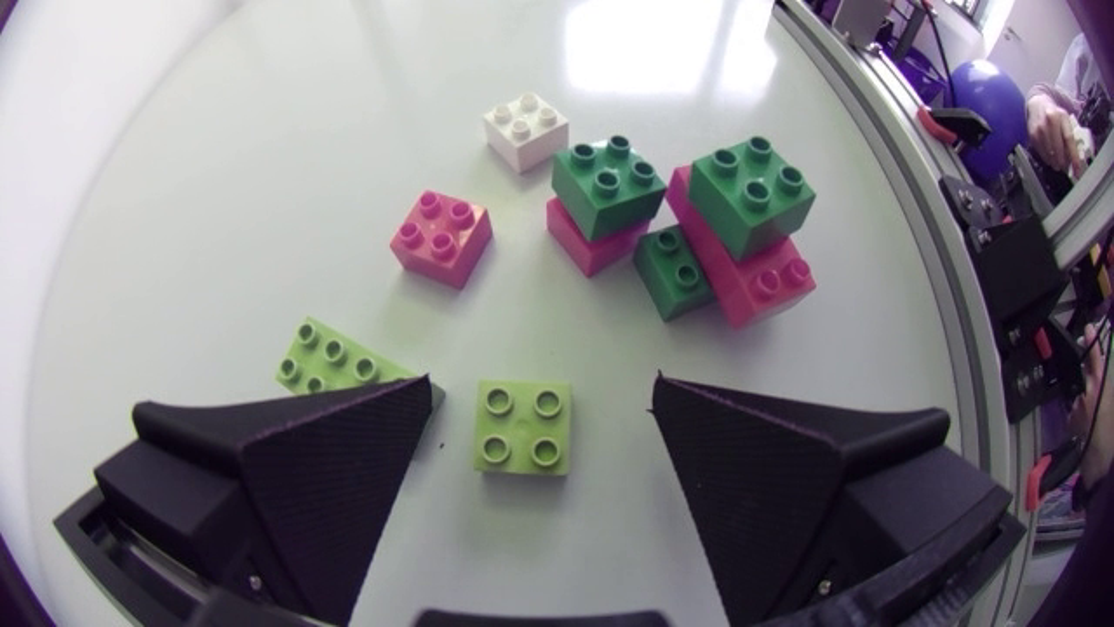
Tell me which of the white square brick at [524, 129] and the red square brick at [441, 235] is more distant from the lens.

the white square brick

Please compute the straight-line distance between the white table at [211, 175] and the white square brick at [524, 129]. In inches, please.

9.6 inches

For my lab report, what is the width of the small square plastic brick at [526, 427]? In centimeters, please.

3.0 centimeters

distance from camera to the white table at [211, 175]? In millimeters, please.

214 millimeters

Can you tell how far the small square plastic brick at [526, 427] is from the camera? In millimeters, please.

120 millimeters

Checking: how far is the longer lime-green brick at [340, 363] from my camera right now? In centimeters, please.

13.0 centimeters

